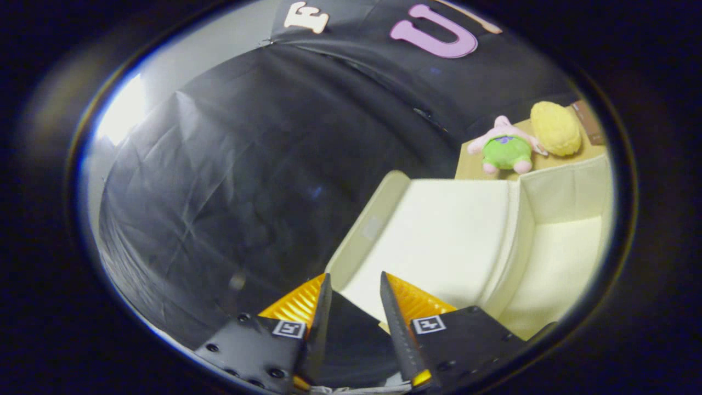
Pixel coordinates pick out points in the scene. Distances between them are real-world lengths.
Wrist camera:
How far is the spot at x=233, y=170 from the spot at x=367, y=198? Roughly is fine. 17 inches
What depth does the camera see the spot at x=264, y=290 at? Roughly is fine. Estimated at 17 inches.
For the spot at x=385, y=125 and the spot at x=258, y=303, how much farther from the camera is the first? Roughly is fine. Close to 9 inches.
